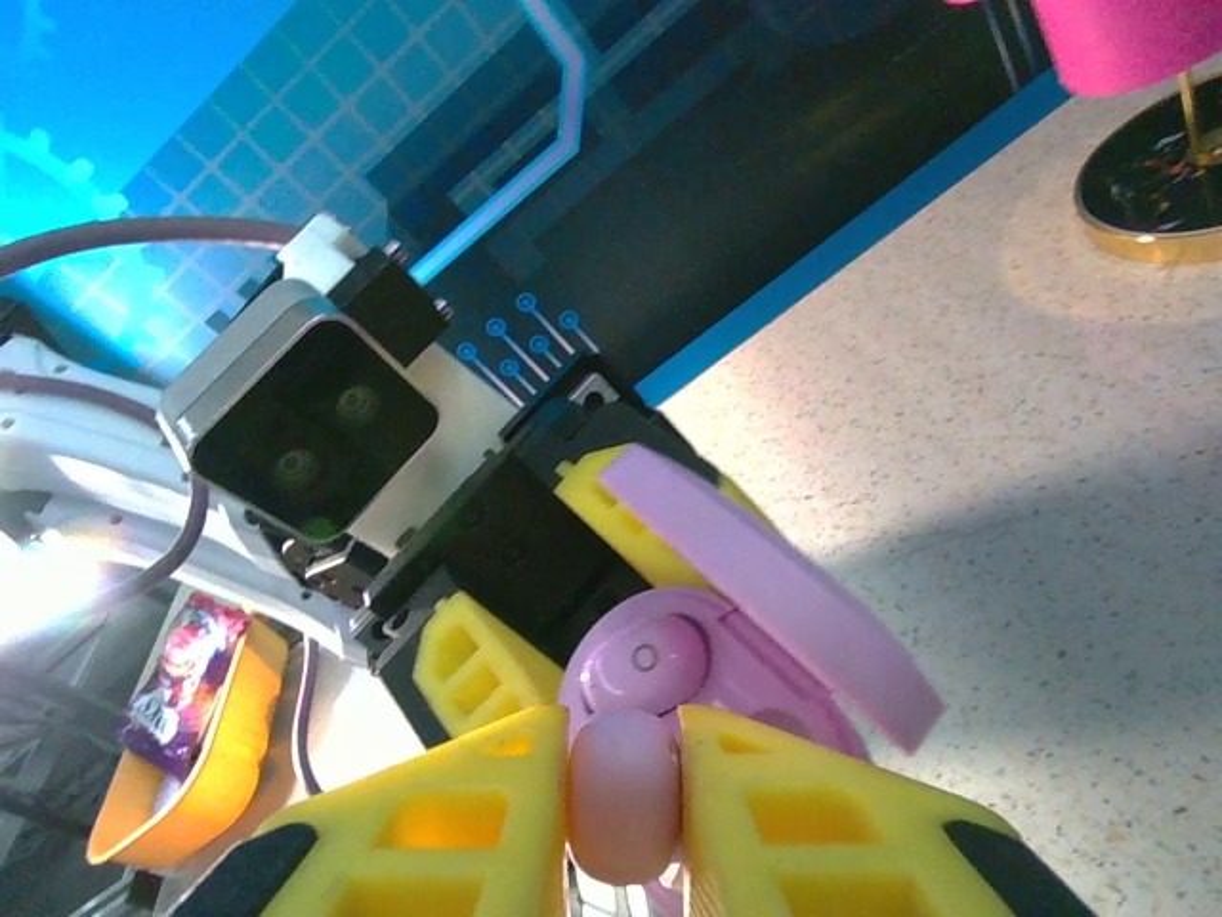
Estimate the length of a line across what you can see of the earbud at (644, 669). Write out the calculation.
True span ≈ 2.2 cm
Endpoints: (582, 691), (707, 649)
Apparent span = √((707 - 582)² + (691 - 649)²) = 132 px
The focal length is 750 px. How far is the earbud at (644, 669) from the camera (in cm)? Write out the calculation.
Depth = focal length × true span / apparent span = 750 × 2.2 / 132 = 12.5 cm
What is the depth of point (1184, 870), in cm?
26.4
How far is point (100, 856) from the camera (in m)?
0.660
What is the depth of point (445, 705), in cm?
15.0
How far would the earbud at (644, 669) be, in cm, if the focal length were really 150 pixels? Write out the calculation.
Depth = focal length × true span / apparent span = 150 × 2.2 / 132 = 2.5 cm
